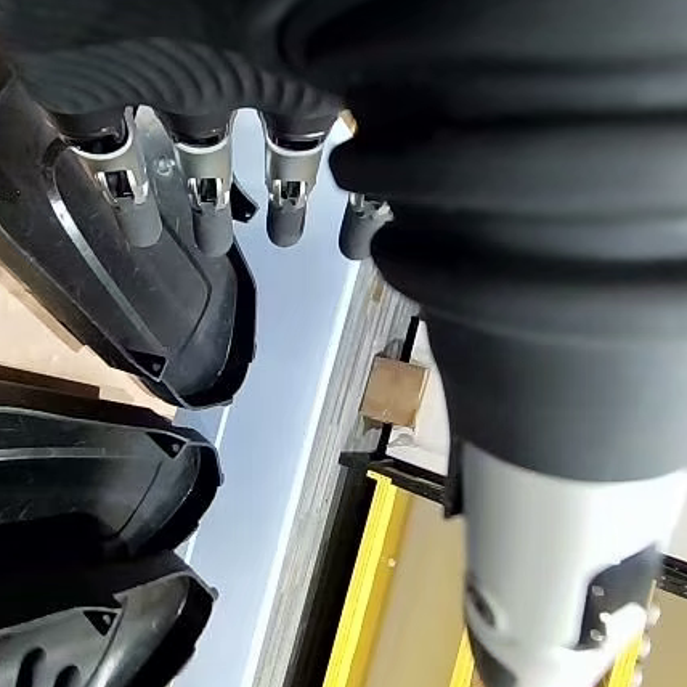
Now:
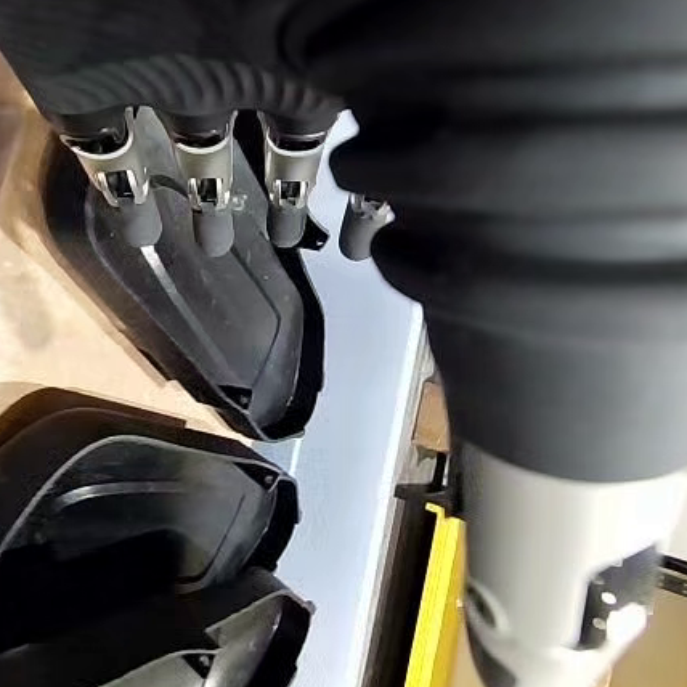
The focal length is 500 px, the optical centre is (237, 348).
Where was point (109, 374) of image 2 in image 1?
[14, 335]
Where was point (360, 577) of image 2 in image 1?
[273, 540]
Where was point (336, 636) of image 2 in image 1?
[246, 594]
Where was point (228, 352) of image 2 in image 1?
[151, 319]
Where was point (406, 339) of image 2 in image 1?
[334, 316]
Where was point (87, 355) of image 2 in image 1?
out of view
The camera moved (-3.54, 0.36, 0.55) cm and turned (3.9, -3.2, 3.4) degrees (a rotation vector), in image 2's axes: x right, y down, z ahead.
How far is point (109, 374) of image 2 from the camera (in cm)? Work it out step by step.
Same point in image 1: (14, 335)
Lens distortion: small
With the camera's turn undone = (14, 335) rotated by (-3.9, 3.2, -3.4) degrees = (47, 381)
Shift in x = 47 − 109 = -62 px
Pixels from centre = 47 − 237 = -190 px
Depth = (focal length × move right − pixels from centre × move ahead) ÷ shift = (500 × (-3.54) − (-190) × 0.55) ÷ (-62) = (-1770 − (-104.5)) ÷ (-62) = -1665.5 ÷ (-62) = 26.9 cm
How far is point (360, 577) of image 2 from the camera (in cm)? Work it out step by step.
Same point in image 1: (273, 540)
Lens distortion: small
With the camera's turn undone = (273, 540) rotated by (-3.9, 3.2, -3.4) degrees = (315, 578)
Shift in x = 315 − 360 = -45 px
Pixels from centre = 315 − 237 = 78 px
Depth = (focal length × move right − pixels from centre × move ahead) ÷ shift = (500 × (-3.54) − 78 × 0.55) ÷ (-45) = (-1770 − 42.9) ÷ (-45) = -1812.9 ÷ (-45) = 40.3 cm
